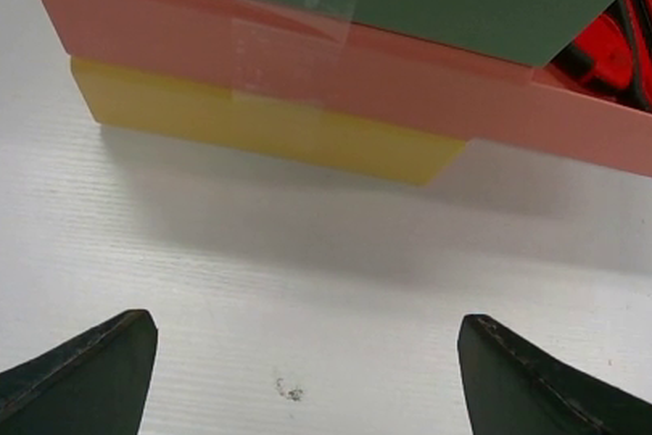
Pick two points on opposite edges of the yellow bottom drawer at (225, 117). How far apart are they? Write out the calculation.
True size ≈ 19.5 cm
Opposite edges: (81, 89), (450, 162)
Size in pixels = √((450 - 81)² + (162 - 89)²) = 376 px
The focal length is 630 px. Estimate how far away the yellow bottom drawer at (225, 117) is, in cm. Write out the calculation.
Distance = focal length × true size / size in pixels = 630 × 19.5 / 376 = 32.7 cm
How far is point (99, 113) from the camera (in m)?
0.344
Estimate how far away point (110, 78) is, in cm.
29.7
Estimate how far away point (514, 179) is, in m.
0.398
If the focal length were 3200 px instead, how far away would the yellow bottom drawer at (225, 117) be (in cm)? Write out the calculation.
Distance = focal length × true size / size in pixels = 3200 × 19.5 / 376 = 166.0 cm
